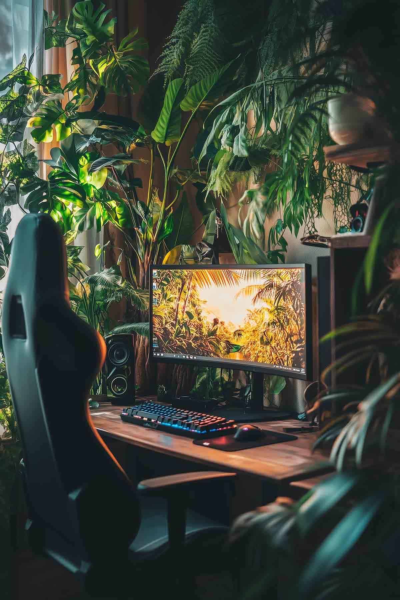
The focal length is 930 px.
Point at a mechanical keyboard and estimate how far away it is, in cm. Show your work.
Location: (178, 420)
Endpoints: (122, 411), (235, 429)
Span in pixels = √((235 − 122)² + (429 − 411)²) = 114 px
Physical span ≈ 37.8 cm
Distance = focal length × physical span / span in pixels = 930 × 37.8 / 114 = 308.4 cm
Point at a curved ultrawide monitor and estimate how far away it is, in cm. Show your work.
Location: (232, 317)
Endpoints: (150, 307), (310, 325)
Span in pixels = √((310 − 150)² + (325 − 307)²) = 161 px
Physical span ≈ 56.9 cm
Distance = focal length × physical span / span in pixels = 930 × 56.9 / 161 = 328.7 cm
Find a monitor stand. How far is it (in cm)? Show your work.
Location: (253, 406)
Endpoints: (212, 413), (289, 412)
Span in pixels = √((289 − 212)² + (413 − 412)²) = 77 px
Physical span ≈ 27.4 cm
Distance = focal length × physical span / span in pixels = 930 × 27.4 / 77 = 330.9 cm
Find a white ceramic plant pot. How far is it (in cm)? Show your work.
Location: (351, 119)
Endpoints: (339, 96), (366, 141)
Span in pixels = √((366 − 339)² + (141 − 96)²) = 52 px
Physical span ≈ 15.0 cm
Distance = focal length × physical span / span in pixels = 930 × 15.0 / 52 = 268.3 cm
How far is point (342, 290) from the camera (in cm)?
271.8
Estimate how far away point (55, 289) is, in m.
2.558
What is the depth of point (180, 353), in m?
3.473
